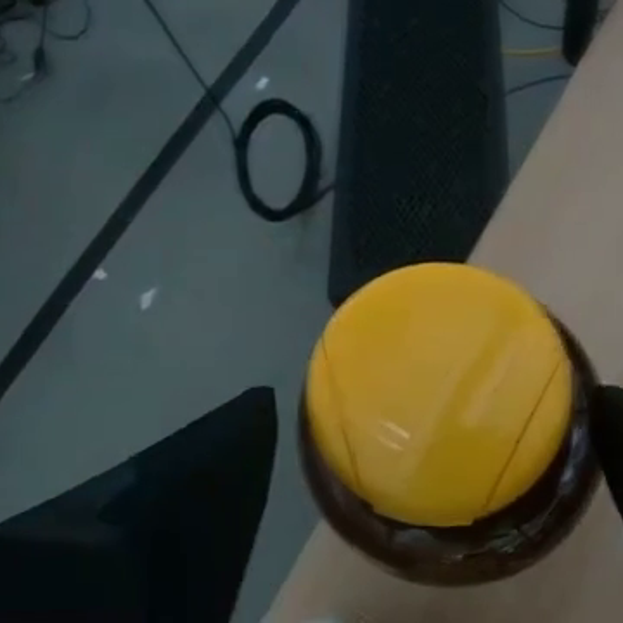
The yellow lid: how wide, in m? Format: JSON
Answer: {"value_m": 0.040}
